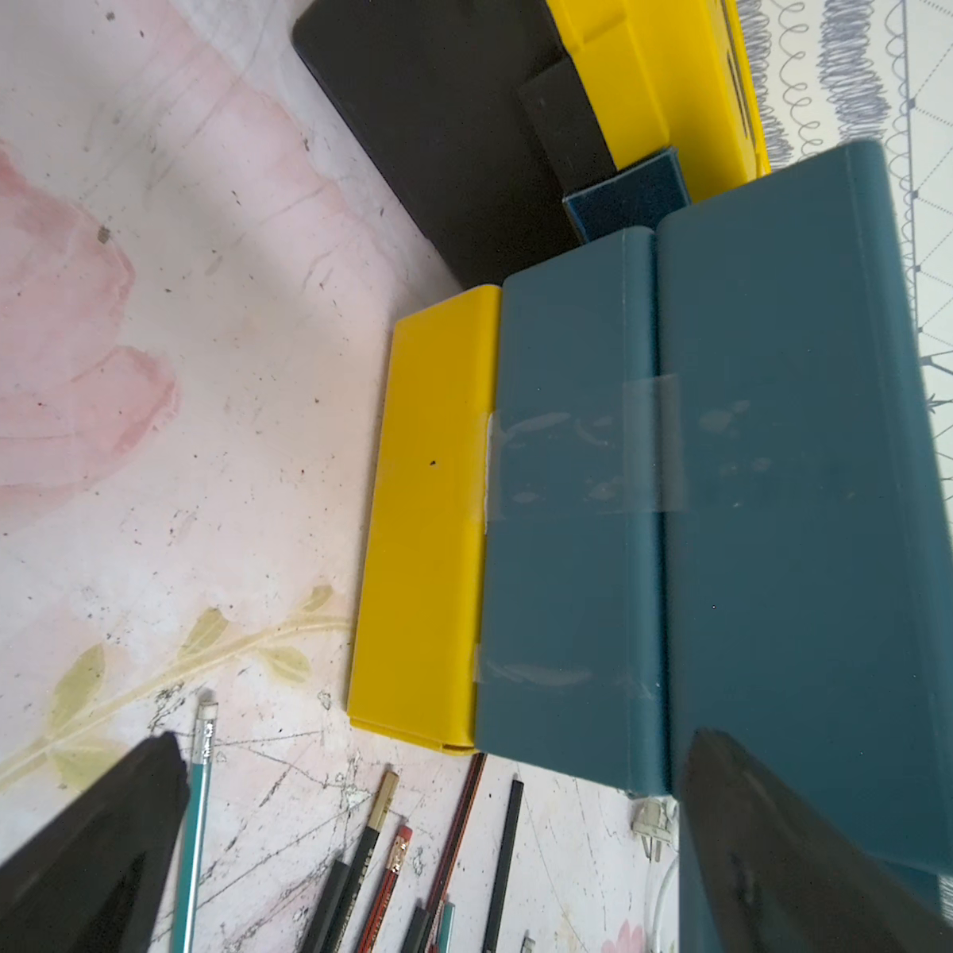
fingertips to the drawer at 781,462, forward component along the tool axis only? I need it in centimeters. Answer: 8.7cm
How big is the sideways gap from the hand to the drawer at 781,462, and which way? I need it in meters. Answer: Right by 0.108m
